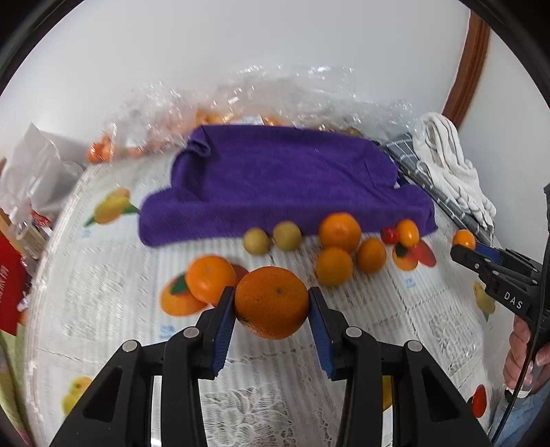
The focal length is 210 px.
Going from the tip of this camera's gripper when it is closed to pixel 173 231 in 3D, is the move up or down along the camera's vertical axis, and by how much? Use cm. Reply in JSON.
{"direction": "up", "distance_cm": 4.1}

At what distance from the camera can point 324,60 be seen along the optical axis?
0.32 m

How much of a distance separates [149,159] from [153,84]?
0.14 m

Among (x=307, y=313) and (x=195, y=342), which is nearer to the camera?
(x=195, y=342)

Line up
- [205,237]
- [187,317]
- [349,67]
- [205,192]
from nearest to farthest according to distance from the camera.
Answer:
[187,317]
[205,237]
[205,192]
[349,67]

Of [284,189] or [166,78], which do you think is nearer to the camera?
[284,189]

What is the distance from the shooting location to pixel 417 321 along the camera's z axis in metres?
0.17

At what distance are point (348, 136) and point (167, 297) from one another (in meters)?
0.38

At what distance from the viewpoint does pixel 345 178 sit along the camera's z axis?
11.85 inches

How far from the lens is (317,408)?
11.5cm

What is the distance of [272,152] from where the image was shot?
321 mm

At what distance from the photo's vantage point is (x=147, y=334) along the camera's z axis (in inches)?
5.34

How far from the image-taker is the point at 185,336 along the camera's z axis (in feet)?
0.23

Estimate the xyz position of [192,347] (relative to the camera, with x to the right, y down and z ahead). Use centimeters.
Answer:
(-3.0, 4.1, 6.8)

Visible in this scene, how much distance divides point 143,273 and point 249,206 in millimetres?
119

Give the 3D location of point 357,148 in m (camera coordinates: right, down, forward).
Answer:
(0.159, -0.168, 0.347)

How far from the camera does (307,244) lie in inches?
8.51

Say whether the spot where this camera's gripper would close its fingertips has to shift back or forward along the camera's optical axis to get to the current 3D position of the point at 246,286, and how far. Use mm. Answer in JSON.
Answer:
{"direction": "back", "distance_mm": 27}

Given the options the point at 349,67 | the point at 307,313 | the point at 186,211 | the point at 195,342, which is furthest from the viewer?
the point at 349,67

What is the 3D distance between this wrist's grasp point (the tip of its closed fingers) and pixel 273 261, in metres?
0.07

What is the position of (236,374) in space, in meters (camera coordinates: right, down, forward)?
(-0.026, 0.099, 0.129)

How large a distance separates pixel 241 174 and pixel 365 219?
16.8cm

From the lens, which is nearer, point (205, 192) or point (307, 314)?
point (307, 314)

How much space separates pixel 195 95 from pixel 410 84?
538 mm

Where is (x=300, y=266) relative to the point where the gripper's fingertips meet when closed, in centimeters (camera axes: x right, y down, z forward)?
(2.6, -0.7, 6.7)

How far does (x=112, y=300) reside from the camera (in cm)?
14.5

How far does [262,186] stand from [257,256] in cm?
10.1
